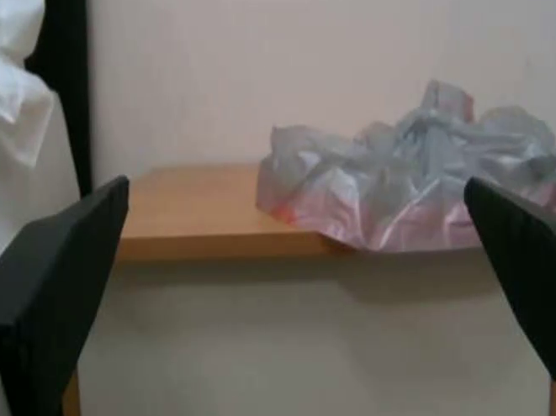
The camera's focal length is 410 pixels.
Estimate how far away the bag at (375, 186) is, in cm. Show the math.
Physical size: about 19.8 cm
Opposite edges: (274, 217), (553, 134)
Apparent size = sqrt((553 - 274)^2 + (217 - 134)^2) = 291 px
Distance = focal length * physical size / apparent size = 410 * 19.8 / 291 = 27.9 cm
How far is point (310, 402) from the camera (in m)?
0.310
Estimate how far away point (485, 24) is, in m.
0.601
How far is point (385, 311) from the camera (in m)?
0.303
